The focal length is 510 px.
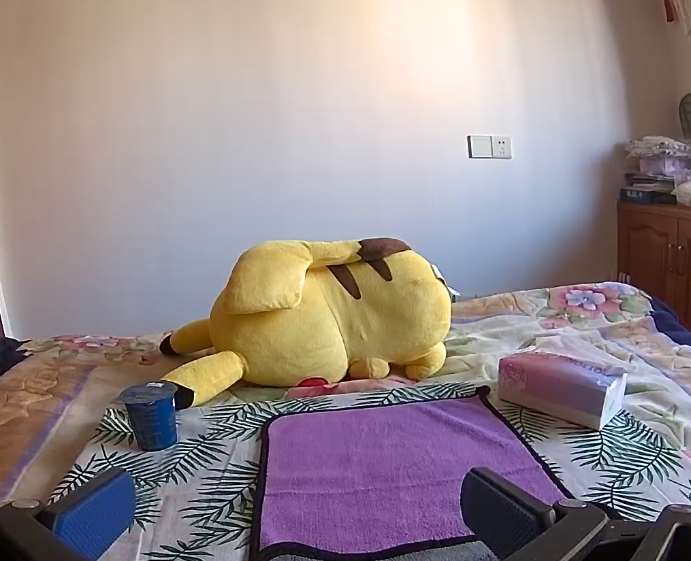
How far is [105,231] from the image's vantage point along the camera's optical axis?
1641 millimetres

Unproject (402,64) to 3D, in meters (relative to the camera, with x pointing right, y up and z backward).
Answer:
(0.207, 0.765, -1.669)

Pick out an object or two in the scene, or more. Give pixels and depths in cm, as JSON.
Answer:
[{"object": "small blue cup", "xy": [151, 418], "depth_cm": 50.3}, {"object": "yellow plush toy", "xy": [331, 319], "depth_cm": 74.4}, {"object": "leaf-print sheet", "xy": [188, 489], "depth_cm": 43.7}, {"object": "purple towel", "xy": [386, 476], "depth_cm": 44.8}, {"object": "bed", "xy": [672, 360], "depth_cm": 74.1}, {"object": "pale purple tissue pack", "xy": [563, 387], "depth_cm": 54.3}]

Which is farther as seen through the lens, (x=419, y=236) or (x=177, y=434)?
(x=419, y=236)

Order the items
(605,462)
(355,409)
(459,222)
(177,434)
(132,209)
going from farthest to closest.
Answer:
(459,222), (132,209), (355,409), (177,434), (605,462)

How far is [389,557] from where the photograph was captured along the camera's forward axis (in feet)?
1.064

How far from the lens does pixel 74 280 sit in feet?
5.430

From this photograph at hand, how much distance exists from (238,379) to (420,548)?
42.8 cm

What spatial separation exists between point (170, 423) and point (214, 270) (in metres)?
1.236

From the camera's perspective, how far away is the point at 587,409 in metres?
0.520

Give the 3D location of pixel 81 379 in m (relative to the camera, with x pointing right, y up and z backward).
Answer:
(-0.423, -0.149, -0.724)

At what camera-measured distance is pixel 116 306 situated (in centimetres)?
169.3

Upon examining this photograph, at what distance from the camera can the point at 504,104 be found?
172.5 centimetres

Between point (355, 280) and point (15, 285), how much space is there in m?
1.516

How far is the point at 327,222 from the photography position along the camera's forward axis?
1729mm

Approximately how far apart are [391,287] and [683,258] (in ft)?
4.224

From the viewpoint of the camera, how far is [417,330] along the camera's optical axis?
2.488 feet
